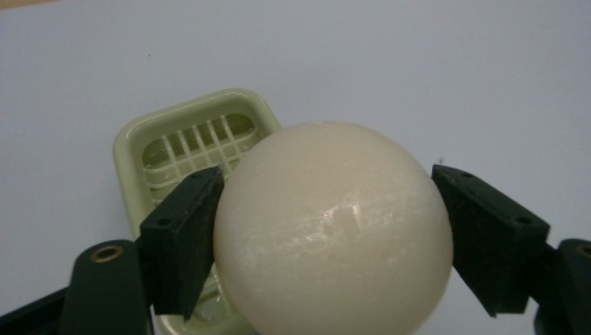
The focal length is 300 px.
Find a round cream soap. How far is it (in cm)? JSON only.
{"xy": [333, 233], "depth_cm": 7.0}
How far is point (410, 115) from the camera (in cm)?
21.8
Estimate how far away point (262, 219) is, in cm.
7.4
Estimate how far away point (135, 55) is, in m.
0.228
